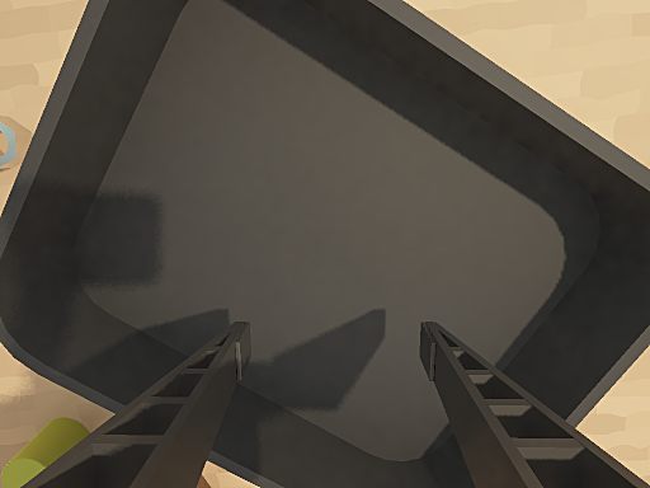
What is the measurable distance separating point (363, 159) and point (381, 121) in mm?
17

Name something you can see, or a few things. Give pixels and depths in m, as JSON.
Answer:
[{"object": "cylinder", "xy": [42, 451], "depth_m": 0.195}, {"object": "nut", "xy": [15, 142], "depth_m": 0.173}, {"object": "tray", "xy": [318, 230], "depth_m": 0.187}]

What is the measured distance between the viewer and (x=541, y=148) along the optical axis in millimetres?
161

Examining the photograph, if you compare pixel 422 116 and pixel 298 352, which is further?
pixel 298 352

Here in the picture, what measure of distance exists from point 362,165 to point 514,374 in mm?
121

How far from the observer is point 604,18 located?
166 millimetres

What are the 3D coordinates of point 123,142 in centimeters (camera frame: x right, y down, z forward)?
(-8.8, -4.4, 17.9)

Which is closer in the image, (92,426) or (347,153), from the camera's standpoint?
(347,153)

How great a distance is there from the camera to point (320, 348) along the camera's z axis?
20.1 cm

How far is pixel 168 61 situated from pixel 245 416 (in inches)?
6.24

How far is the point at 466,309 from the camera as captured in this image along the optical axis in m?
0.194

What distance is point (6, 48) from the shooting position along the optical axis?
17.4 centimetres

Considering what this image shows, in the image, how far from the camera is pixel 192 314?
0.650 feet

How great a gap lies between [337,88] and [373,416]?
159 mm

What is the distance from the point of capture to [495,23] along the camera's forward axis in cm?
16.7

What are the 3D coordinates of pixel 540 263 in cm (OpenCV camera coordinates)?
(9.8, 0.9, 18.8)

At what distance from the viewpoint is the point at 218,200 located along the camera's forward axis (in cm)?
18.4

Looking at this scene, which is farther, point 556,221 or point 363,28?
point 556,221
